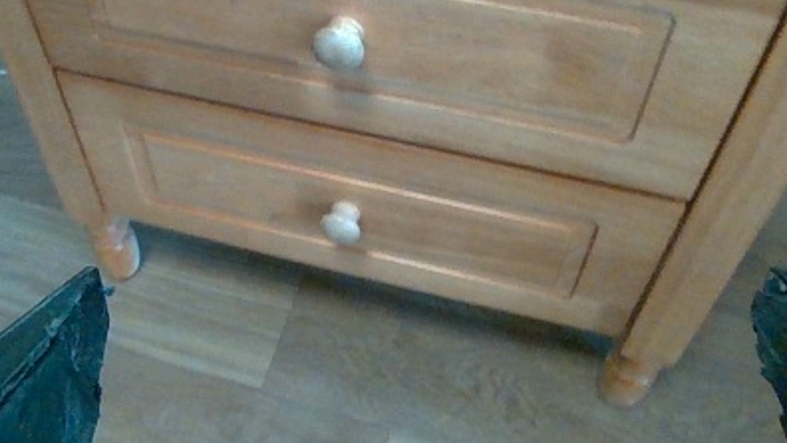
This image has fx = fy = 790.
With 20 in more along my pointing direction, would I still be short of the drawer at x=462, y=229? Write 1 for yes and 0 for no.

0

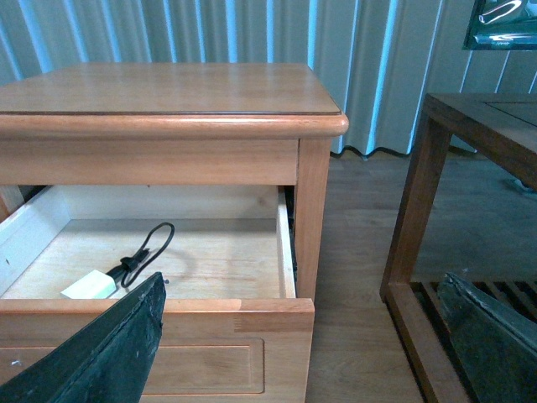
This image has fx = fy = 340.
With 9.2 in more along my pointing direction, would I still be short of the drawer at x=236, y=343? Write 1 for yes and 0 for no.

0

